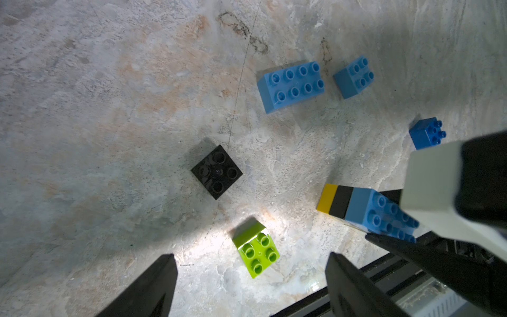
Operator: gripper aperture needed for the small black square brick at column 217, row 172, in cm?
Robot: About 3.1 cm across.
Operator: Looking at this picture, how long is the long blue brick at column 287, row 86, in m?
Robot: around 0.067 m
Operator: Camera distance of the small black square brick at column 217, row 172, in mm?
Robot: About 149 mm.
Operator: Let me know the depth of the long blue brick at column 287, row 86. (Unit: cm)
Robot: It's about 17.3 cm away.
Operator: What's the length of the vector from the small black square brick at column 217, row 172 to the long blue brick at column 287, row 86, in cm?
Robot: Best guess: 10.3 cm.
